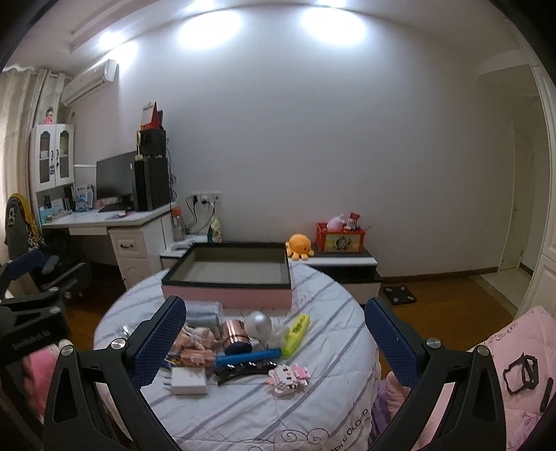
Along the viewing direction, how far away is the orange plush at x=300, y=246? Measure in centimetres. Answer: about 136.2cm
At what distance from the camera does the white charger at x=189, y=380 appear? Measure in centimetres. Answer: about 22.7cm
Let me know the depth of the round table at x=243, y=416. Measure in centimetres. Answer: about 19.4cm
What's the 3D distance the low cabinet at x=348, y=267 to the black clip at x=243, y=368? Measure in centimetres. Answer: about 117.3cm
